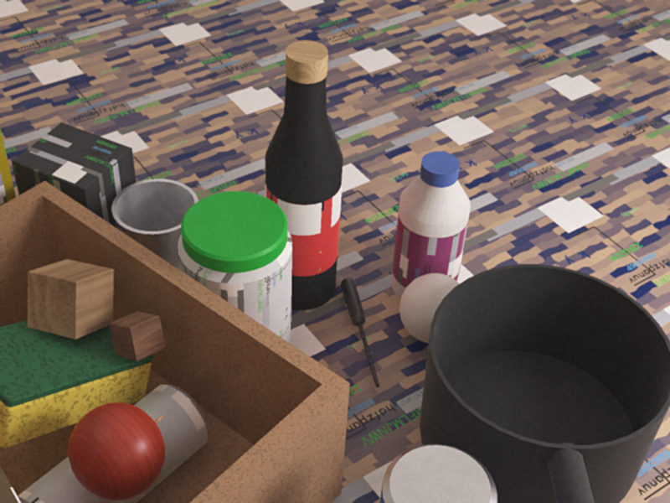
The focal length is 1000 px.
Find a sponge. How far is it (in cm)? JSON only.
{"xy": [60, 380], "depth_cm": 64.5}
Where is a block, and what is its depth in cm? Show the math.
Location: (69, 298)
Edge pixels: (28, 299), (112, 299)
Size in pixels = 112 - 28 = 84 px
Physical size ~ 5.7 cm
Distance from the camera = focal length * physical size / size in pixels = 1000 * 5.7 / 84 = 67.9 cm
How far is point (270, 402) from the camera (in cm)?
68.1
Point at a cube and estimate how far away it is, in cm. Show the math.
Location: (137, 335)
Edge pixels: (113, 341), (162, 330)
Size in pixels = sqrt((162 - 113)**2 + (341 - 330)**2) = 50 px
Physical size ~ 3.3 cm
Distance from the camera = focal length * physical size / size in pixels = 1000 * 3.3 / 50 = 66.0 cm
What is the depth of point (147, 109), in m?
1.044
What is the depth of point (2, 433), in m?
0.626
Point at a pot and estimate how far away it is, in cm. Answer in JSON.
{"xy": [546, 382], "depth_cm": 78.5}
